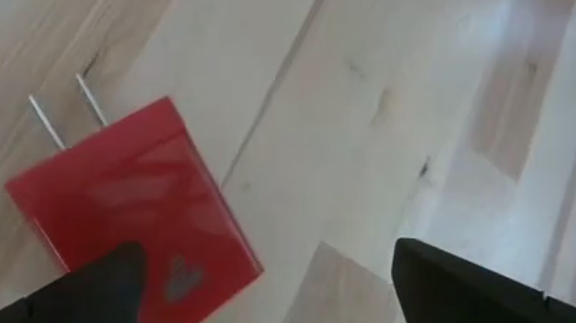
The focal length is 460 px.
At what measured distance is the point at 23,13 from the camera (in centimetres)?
12.6

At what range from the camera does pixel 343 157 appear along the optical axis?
183 mm

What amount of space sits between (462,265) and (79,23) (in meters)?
0.12

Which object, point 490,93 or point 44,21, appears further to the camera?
point 490,93

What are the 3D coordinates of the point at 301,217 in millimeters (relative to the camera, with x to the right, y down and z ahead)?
(4, 21, 170)

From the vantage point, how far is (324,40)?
0.18 m

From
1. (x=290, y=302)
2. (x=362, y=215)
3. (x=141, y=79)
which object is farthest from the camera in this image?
(x=362, y=215)

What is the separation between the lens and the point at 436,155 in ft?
0.69

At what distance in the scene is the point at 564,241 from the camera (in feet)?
0.84

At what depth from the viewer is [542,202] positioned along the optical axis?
25.0 cm

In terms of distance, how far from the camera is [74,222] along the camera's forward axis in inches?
4.06

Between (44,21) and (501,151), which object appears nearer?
(44,21)

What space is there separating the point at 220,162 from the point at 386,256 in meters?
0.08

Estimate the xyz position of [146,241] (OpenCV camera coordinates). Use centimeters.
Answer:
(-3.6, 2.0, 11.1)

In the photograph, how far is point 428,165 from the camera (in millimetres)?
208

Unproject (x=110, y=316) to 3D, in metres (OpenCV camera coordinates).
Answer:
(-0.032, 0.028, 0.079)

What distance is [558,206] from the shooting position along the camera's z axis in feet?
0.84

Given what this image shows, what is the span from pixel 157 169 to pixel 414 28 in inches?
5.66

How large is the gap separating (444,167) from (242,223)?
0.10m

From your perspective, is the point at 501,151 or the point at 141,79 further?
the point at 501,151

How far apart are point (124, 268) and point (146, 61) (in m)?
0.08

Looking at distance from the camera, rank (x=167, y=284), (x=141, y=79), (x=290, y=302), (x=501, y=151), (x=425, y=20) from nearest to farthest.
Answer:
1. (x=167, y=284)
2. (x=141, y=79)
3. (x=290, y=302)
4. (x=425, y=20)
5. (x=501, y=151)

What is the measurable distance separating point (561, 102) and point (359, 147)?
14.5cm
